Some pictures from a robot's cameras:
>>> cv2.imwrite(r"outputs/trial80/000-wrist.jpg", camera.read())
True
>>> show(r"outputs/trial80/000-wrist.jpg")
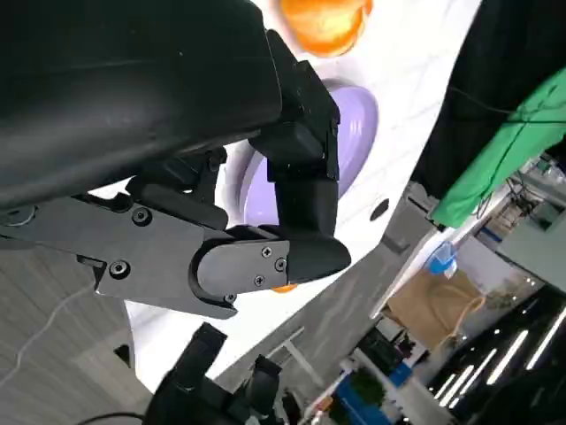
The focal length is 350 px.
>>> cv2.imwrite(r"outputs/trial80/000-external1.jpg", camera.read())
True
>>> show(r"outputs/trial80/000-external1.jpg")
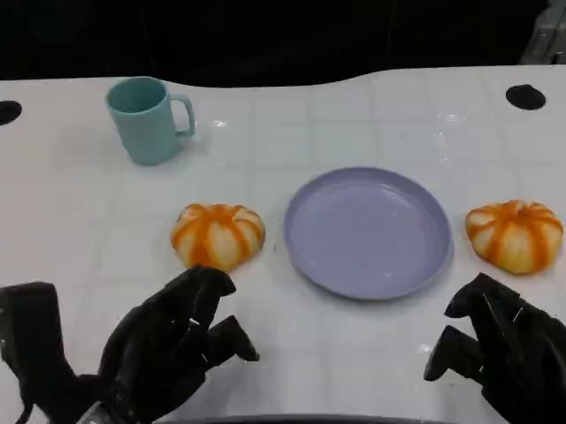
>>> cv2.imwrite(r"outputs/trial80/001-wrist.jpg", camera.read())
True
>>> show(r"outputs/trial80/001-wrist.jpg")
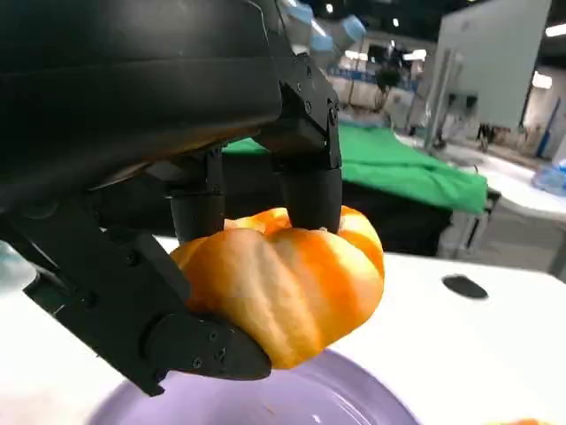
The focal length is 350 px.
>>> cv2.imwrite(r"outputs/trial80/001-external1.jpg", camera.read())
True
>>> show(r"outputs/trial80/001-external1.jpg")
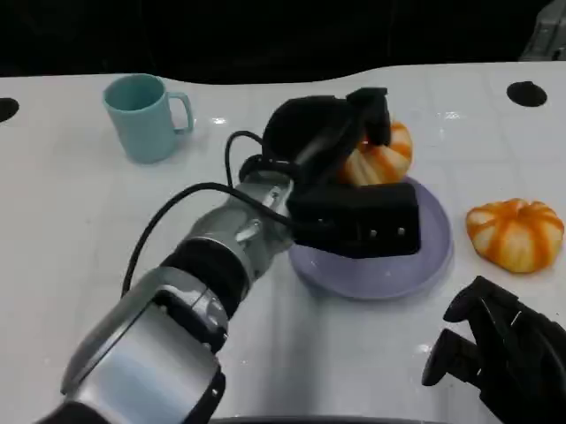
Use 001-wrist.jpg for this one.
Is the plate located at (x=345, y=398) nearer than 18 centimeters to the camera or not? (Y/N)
N
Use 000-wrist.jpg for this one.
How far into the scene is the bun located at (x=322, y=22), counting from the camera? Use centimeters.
23.4
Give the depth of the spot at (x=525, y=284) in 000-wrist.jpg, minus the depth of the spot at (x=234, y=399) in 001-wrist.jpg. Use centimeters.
503.8
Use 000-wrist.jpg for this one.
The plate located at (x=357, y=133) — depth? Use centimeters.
40.8
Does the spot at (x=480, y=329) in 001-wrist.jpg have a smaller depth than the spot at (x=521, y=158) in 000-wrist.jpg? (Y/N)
Y
